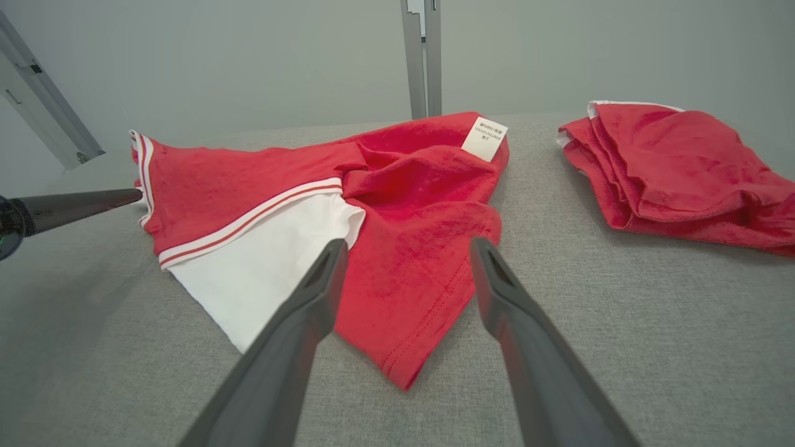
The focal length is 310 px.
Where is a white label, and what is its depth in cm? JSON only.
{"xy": [487, 134], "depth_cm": 24.0}
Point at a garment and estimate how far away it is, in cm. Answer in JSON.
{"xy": [685, 185], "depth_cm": 22.7}
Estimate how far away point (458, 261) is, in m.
0.20
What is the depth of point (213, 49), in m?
0.70
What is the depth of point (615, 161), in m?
0.24
